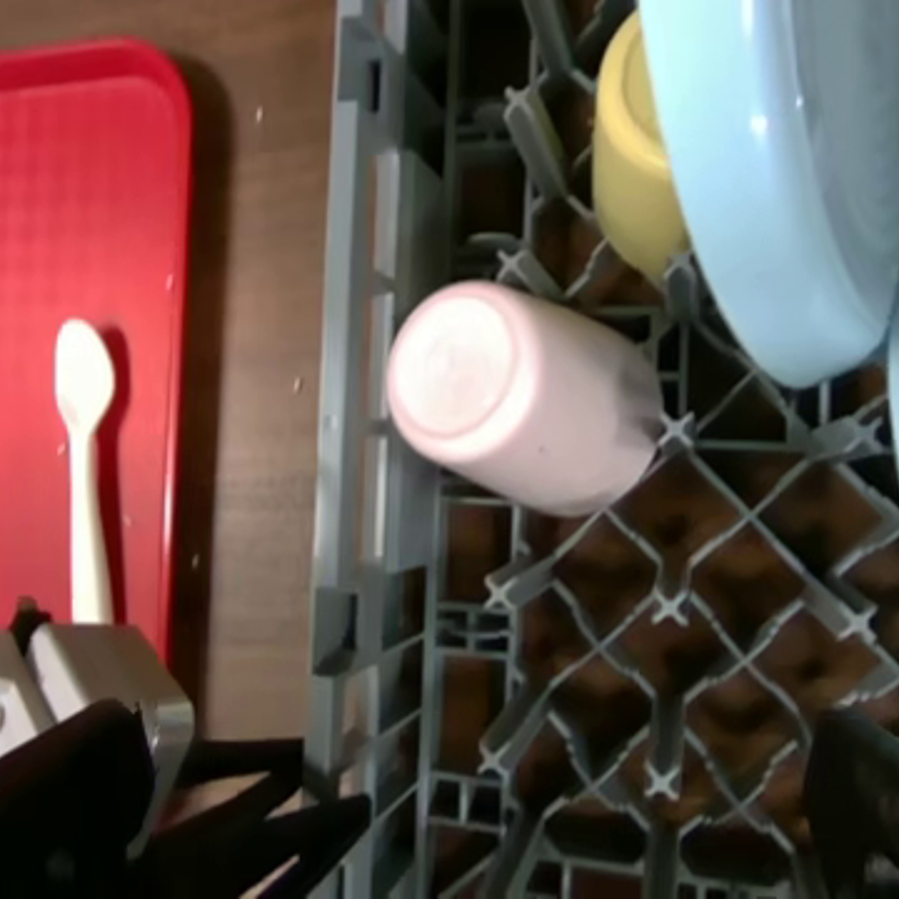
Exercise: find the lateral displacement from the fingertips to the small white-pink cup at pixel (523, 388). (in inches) 0.6 in to the right
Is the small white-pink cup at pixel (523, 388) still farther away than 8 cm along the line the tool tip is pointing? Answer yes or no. yes
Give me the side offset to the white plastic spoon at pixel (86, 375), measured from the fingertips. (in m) 0.190 m to the left
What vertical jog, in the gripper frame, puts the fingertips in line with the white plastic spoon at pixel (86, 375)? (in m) 0.062 m down
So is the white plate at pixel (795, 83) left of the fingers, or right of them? right
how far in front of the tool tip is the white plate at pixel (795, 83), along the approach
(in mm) 102 mm
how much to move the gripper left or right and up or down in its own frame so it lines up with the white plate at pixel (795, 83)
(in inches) 2.5 in to the right, 2.8 in up
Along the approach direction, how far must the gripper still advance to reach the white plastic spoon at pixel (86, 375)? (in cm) 30.2 cm
